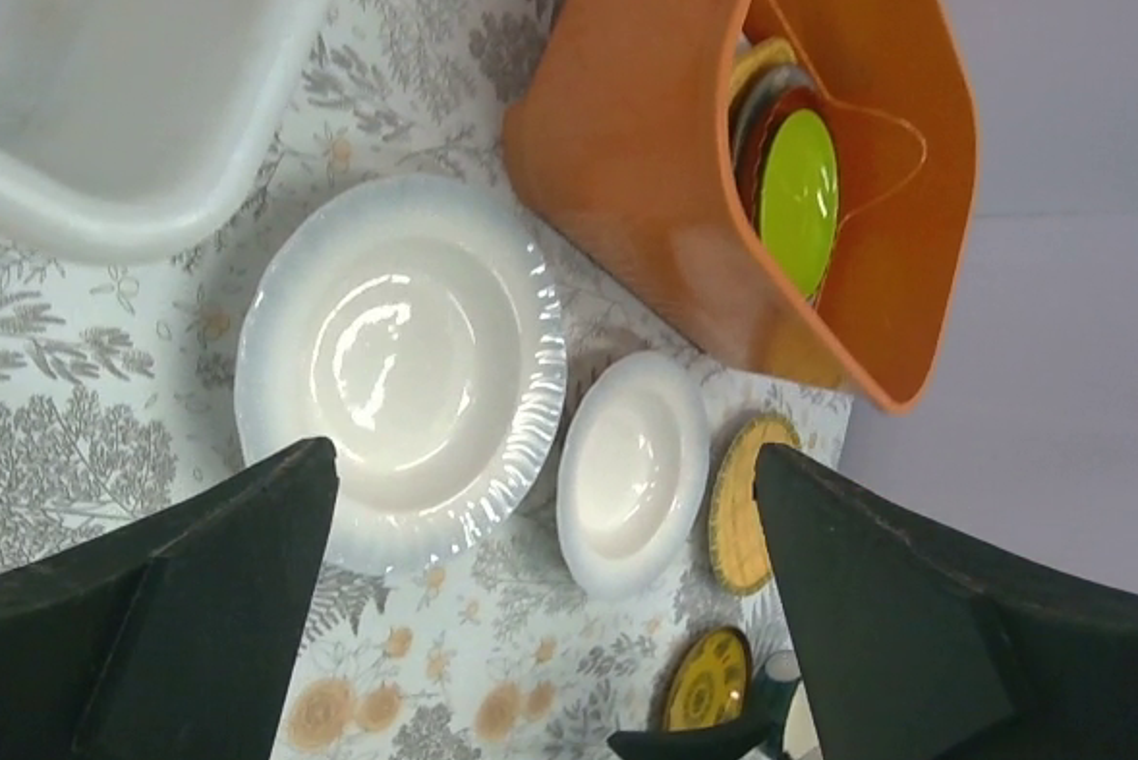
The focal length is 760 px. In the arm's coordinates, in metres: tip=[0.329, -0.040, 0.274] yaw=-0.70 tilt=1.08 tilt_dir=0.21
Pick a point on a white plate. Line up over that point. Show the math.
White plate: pixel (400, 337)
Where the gripper would land: (97, 362)
Error right in the image ≈ 0.147 m
Error up in the image ≈ 0.004 m
Image right, in the arm's axes = (cos(yaw), sin(yaw)) = (cos(-0.70), sin(-0.70)) = (0.765, -0.644)
Image up, in the arm's axes = (-sin(yaw), cos(yaw)) = (0.644, 0.765)
Move = error right × image right + error up × image up = 0.147 × (0.765, -0.644) + 0.004 × (0.644, 0.765) = (0.115, -0.092) m
New position = tip + move = (0.329, -0.040) + (0.115, -0.092) = (0.444, -0.132) m
Length of the move = √(0.115² + (-0.092)²) = 0.147 m
Lined up to begin with (within 0.02 m)? 0.147 ≥ 0.02, so no
